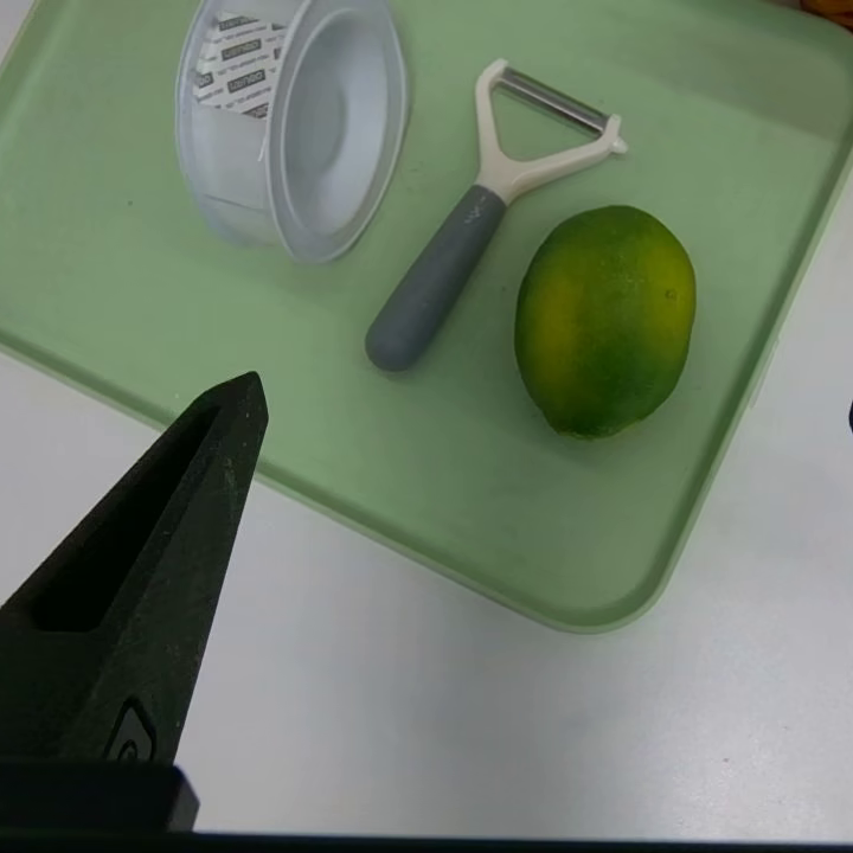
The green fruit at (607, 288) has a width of 6.1 centimeters.
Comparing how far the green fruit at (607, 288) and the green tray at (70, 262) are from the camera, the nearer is the green fruit.
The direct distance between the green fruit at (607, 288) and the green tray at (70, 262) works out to 26.1 centimeters.
